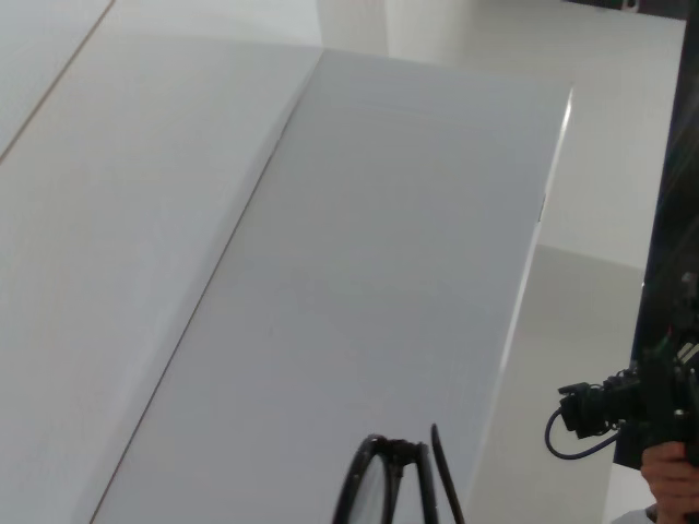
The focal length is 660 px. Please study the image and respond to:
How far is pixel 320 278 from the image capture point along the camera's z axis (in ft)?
2.908

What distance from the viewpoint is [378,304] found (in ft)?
2.828

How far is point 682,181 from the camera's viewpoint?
4009mm

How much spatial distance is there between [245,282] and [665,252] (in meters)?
4.125

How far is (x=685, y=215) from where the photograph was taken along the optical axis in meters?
4.132

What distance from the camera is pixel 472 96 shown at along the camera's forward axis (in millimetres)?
1019

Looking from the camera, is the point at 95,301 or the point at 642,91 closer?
the point at 95,301

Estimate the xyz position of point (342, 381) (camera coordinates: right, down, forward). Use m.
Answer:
(0.000, 0.143, 0.817)

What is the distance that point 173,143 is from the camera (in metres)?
0.747

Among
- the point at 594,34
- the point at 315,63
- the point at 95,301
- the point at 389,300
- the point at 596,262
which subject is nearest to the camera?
the point at 95,301

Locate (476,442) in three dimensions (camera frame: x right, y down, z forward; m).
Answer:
(0.155, 0.205, 0.769)

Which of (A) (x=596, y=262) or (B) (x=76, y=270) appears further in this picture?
(A) (x=596, y=262)

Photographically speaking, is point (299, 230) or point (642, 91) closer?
point (299, 230)

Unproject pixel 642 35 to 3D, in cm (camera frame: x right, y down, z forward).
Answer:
(115.2, -88.4, 257.7)

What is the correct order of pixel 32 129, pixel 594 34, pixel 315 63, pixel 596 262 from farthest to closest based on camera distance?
1. pixel 594 34
2. pixel 596 262
3. pixel 315 63
4. pixel 32 129

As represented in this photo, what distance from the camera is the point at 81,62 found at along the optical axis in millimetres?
583

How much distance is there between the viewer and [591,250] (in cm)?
209.1

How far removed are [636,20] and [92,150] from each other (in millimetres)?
2568

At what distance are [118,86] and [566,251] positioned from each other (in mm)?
1728

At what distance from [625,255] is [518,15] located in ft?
3.668

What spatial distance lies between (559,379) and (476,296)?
116.7 cm

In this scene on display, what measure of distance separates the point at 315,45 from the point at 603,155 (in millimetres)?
1529

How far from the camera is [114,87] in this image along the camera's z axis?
0.632 metres
